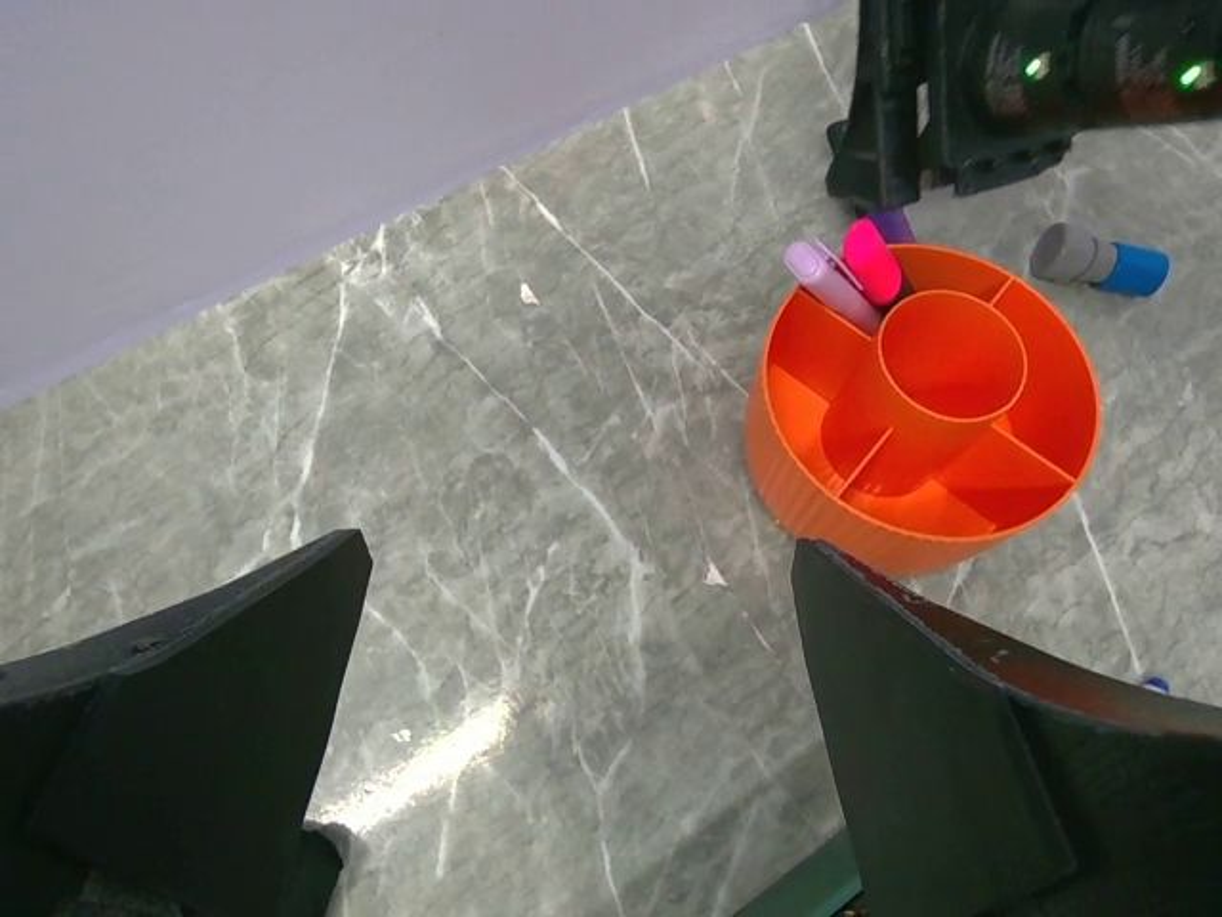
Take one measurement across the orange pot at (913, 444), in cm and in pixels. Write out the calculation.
Real span ≈ 16.0 cm
Edges: (755, 479), (1077, 338)
Span in pixels = √((1077 − 755)² + (479 − 338)²) = 352 px
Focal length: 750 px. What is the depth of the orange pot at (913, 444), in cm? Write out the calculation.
Distance from the camera = focal length × real span ÷ span in pixels = 750 × 16.0 ÷ 352 = 34.1 cm
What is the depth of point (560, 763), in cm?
36.7
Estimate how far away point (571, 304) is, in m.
0.446
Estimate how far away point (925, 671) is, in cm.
8.8
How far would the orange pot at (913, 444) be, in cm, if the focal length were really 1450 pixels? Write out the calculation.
Distance from the camera = focal length × real span ÷ span in pixels = 1450 × 16.0 ÷ 352 = 65.9 cm
